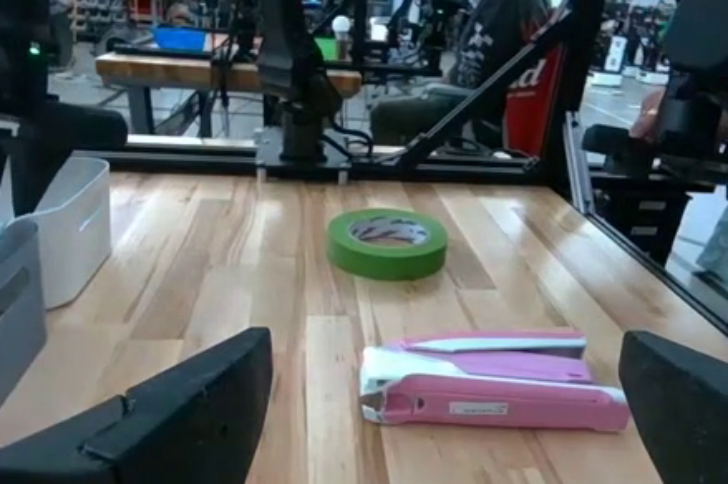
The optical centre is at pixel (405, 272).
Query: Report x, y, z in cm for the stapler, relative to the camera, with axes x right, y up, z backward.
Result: (4.6, -6.7, -33.2)
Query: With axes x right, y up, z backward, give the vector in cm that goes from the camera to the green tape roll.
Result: (-1.7, 2.9, -54.7)
